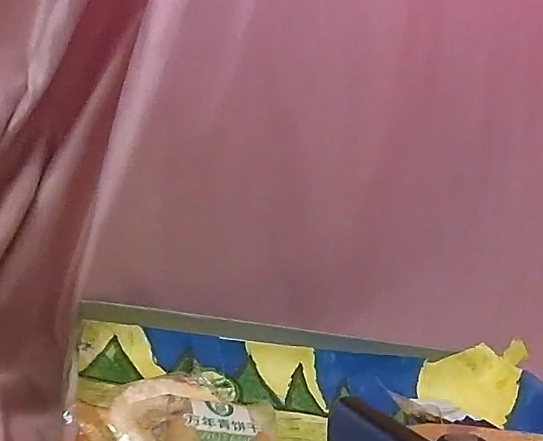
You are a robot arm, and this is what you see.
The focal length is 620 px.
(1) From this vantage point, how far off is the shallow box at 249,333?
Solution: 17.4 in
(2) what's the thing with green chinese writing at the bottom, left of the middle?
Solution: a clear plastic packet of biscuits
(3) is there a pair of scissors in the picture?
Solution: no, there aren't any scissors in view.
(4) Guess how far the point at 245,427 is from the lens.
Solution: 9.6 in
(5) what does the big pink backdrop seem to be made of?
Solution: it looks like it's made of smooth fabric.
